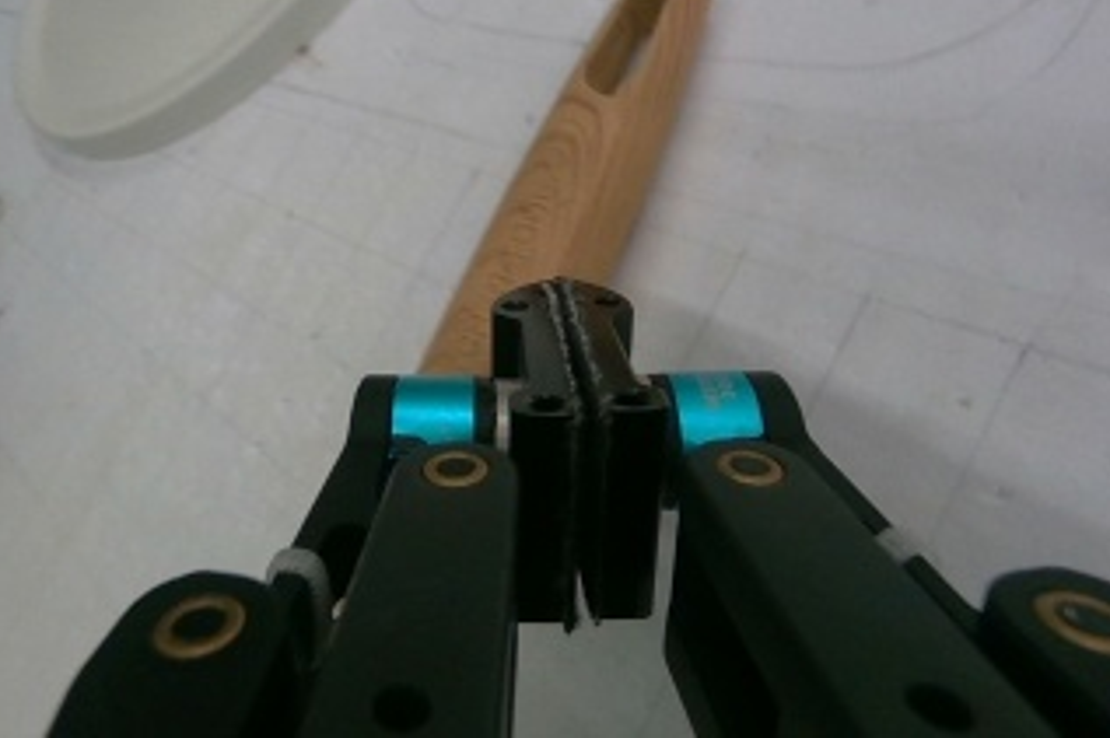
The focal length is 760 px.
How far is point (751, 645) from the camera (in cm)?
5.5
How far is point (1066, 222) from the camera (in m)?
0.095
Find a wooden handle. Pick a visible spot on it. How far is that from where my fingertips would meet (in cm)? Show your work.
Where the fingertips would meet: pixel (536, 361), depth: about 11.2 cm
Wooden handle: pixel (583, 183), depth: about 13.0 cm
Forward = object depth - fingertip depth = 13.0 - 11.2 = 1.8 cm
Right of the fingertips: about 0.9 cm
Down from the fingertips: about -2.9 cm
Distance = sqrt(forward^2 + right^2 + down^2) = sqrt(1.8^2 + 0.9^2 + (-2.9)^2) = 3.5 cm
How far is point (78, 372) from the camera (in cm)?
20.6
